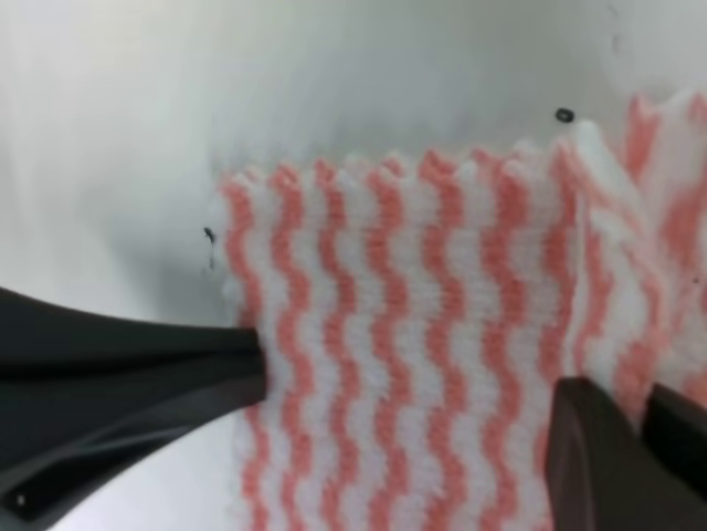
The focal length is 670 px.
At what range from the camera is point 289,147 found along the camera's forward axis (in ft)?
0.582

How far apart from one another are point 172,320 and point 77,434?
68 millimetres

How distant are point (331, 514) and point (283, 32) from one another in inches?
4.92

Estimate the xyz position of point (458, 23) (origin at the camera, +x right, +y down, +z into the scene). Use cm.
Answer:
(2.7, -6.0, 15.5)

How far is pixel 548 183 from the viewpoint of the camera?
0.478ft

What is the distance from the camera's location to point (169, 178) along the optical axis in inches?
7.70

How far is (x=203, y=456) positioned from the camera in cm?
20.2

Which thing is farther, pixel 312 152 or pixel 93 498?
pixel 93 498

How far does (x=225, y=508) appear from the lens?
19.8 centimetres

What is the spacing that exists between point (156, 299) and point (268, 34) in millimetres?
83

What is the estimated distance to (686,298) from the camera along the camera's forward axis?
0.425 feet

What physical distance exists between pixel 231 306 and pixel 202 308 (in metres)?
0.016

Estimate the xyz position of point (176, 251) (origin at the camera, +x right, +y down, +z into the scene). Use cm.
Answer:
(-4.8, -1.0, 19.8)

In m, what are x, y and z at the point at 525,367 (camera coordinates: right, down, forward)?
(0.041, 0.018, 0.151)

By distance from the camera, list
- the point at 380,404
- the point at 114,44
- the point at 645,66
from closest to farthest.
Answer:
the point at 645,66 < the point at 380,404 < the point at 114,44

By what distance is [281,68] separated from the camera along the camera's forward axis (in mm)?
175

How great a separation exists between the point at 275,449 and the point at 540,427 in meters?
0.071

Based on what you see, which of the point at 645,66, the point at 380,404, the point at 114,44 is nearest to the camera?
the point at 645,66

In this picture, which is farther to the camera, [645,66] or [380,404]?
[380,404]

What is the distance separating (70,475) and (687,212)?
5.60 inches

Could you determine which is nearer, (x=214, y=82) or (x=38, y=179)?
(x=214, y=82)

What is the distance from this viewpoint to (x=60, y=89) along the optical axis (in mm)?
208

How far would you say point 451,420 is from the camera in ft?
0.522
